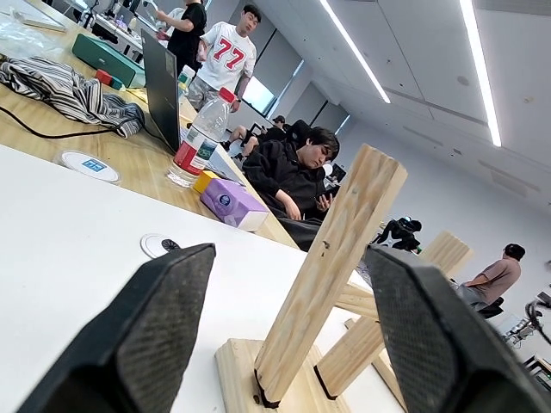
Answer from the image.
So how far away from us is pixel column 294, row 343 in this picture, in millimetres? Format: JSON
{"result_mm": 203}
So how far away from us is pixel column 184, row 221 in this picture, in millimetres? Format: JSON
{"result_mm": 441}
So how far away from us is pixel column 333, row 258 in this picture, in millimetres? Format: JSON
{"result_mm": 184}
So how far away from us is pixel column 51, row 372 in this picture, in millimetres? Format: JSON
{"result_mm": 45}
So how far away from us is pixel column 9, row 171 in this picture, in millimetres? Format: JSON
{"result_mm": 283}
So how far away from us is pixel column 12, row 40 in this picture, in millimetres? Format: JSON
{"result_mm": 528}
